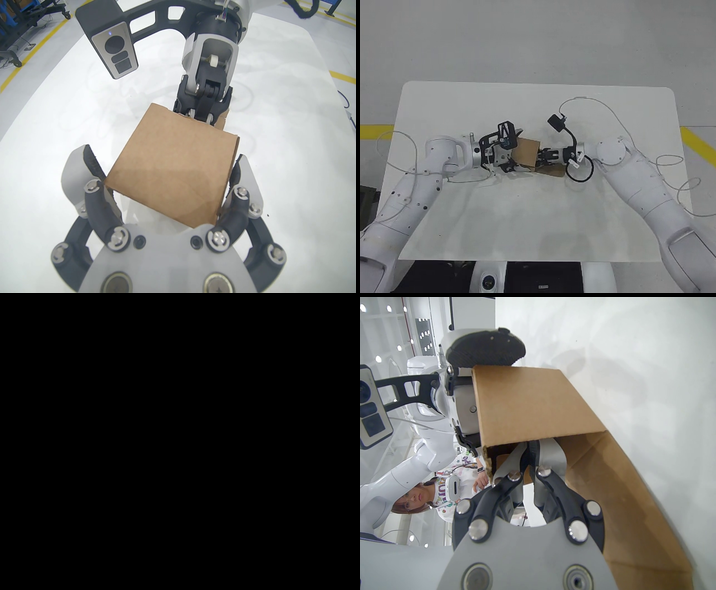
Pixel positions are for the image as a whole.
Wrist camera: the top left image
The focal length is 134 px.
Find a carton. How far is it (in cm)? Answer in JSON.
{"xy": [172, 169], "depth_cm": 9.5}
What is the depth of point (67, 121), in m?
0.20
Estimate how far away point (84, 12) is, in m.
0.09
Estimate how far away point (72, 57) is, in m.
0.26
